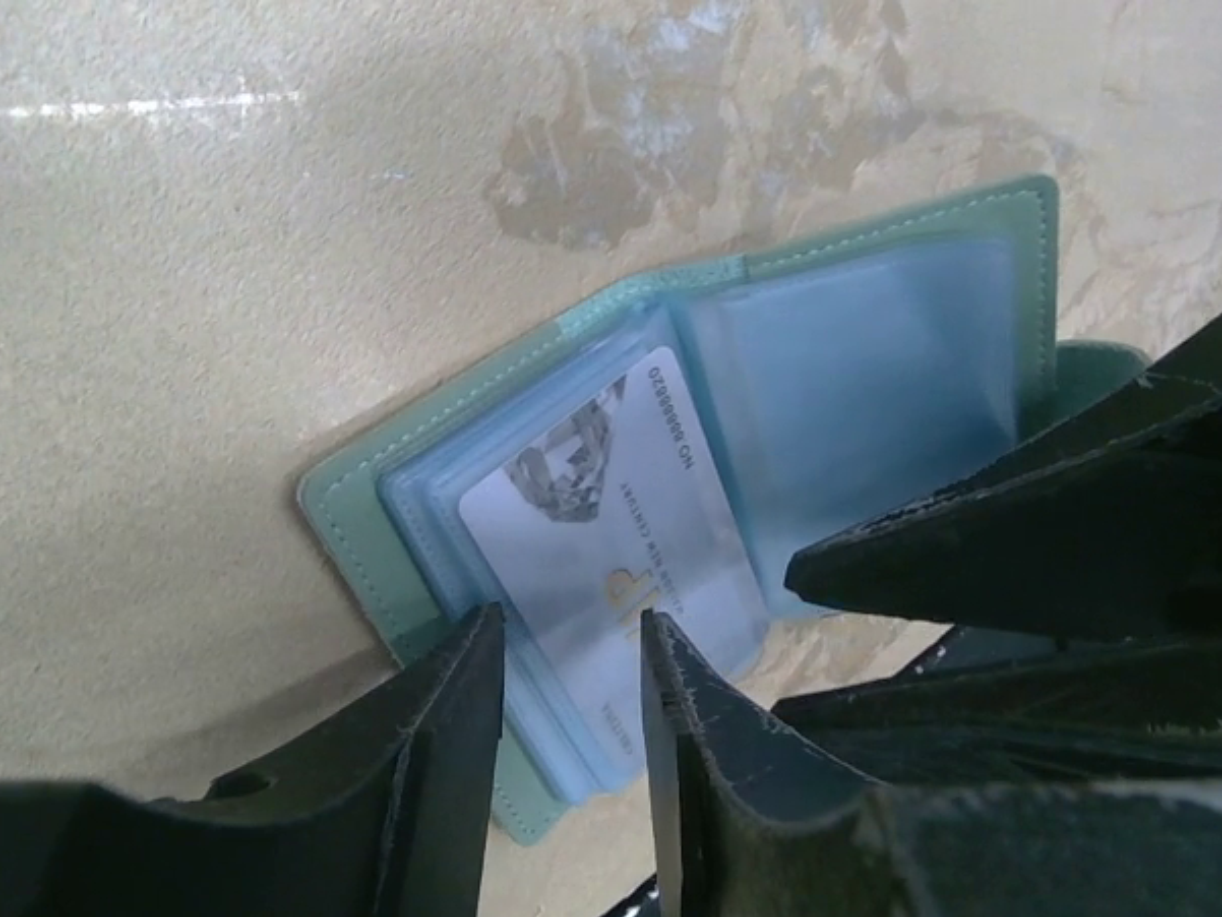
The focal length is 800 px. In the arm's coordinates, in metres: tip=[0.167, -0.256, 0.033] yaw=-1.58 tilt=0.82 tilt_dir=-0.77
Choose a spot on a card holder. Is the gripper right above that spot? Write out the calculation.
Card holder: at (865, 364)
Going straight down, the gripper lands at: (542, 608)
Offset right in the picture ≈ 0.066 m
Offset up in the picture ≈ 0.046 m
Picture right, in the arm's axes = (cos(yaw), sin(yaw)) = (cos(-1.58), sin(-1.58)) = (-0.009, -1.000)
Picture up, in the arm's axes = (-sin(yaw), cos(yaw)) = (1.000, -0.009)
Move = offset right * picture right + offset up * picture up = 0.066 * (-0.009, -1.000) + 0.046 * (1.000, -0.009) = (0.045, -0.066) m
New position = tip + move = (0.167, -0.256) + (0.045, -0.066) = (0.212, -0.322) m
Distance to move = sqrt(0.045^2 + (-0.066)^2) = 0.080 m
Lined up (within 0.02 m)? 0.080 >= 0.02, so no
